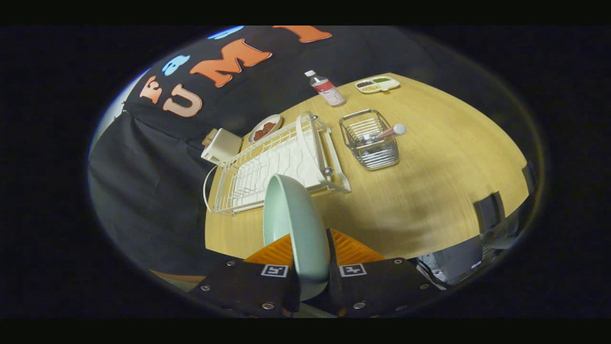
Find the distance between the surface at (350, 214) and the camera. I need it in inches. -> approx. 12.2 inches
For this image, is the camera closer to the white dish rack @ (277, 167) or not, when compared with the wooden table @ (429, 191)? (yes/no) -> no
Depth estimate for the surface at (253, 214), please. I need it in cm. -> approx. 45.8 centimetres
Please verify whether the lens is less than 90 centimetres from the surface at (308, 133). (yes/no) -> yes
